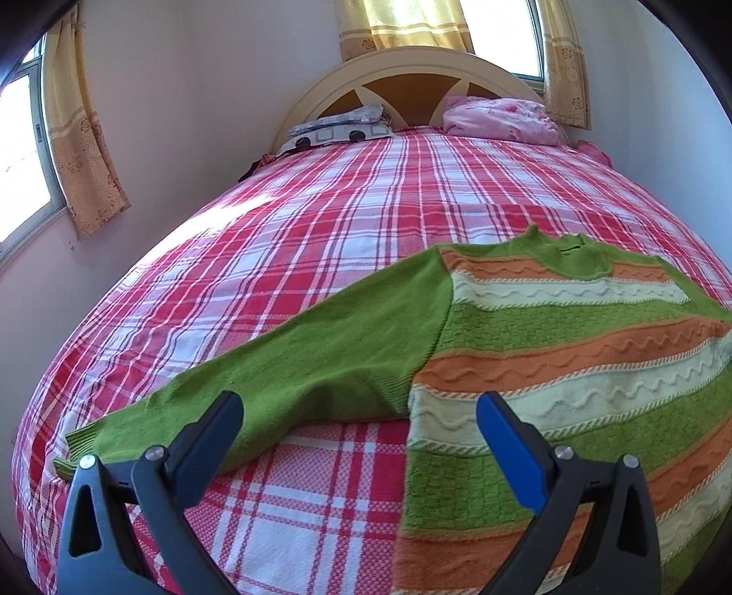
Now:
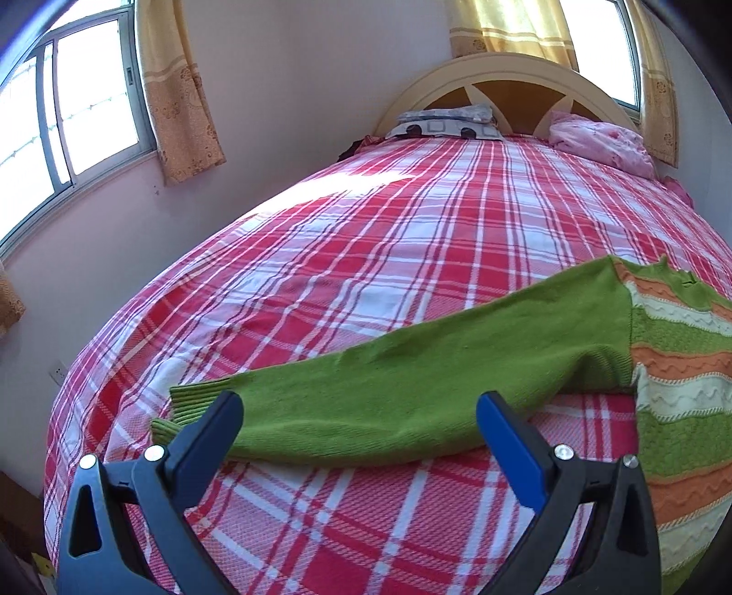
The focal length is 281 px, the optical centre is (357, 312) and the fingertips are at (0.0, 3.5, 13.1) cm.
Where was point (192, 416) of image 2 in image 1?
[79, 453]
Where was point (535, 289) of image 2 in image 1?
[319, 309]
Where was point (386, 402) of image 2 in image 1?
[167, 435]
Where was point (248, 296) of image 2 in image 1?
[113, 352]
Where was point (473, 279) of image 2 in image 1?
[268, 308]
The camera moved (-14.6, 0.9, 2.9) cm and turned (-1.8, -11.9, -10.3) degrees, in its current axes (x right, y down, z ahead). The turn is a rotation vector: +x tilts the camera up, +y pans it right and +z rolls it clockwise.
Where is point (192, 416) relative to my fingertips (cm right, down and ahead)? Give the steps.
Same point in image 1: (79, 453)
Lens distortion: too large to triangulate
Estimated depth ≈ 18.5 cm
Right of the camera ≈ -13.2 cm
Down from the camera ≈ 8.3 cm
Offset = (right, down, depth) − fingertips = (-13.2, 8.3, 18.5) − (0.0, 3.5, 13.1) = (-13.2, 4.8, 5.4) cm
Would closing now pinch that exact spot? no
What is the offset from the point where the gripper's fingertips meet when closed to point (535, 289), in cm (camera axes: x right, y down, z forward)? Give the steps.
Same point in image 1: (319, 309)
Lens distortion: too large to triangulate
Estimated depth ≈ 22.5 cm
Right of the camera ≈ 16.7 cm
Down from the camera ≈ -2.1 cm
Offset = (right, down, depth) − fingertips = (16.7, -2.1, 22.5) − (0.0, 3.5, 13.1) = (16.7, -5.6, 9.4) cm
Would closing now pinch that exact spot? no
